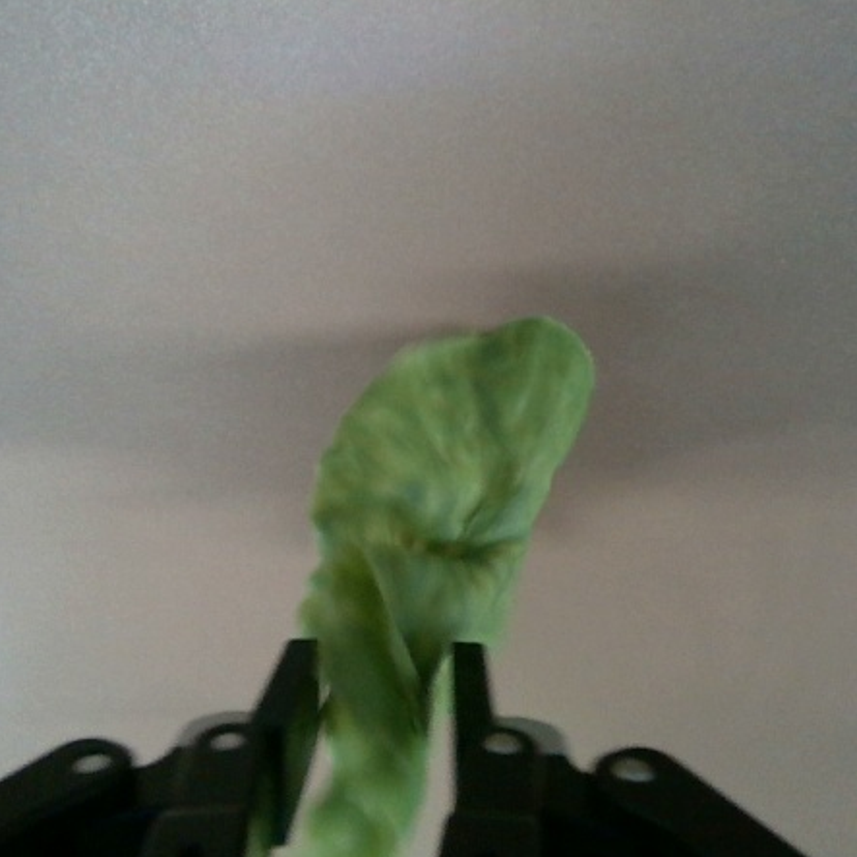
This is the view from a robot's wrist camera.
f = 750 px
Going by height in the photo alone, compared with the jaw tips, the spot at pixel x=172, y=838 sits lower.
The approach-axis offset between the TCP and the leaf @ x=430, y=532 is 0.8 cm.
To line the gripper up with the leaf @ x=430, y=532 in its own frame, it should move 1.0 cm to the right and 3.7 cm up.
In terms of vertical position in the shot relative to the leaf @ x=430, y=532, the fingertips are further down.
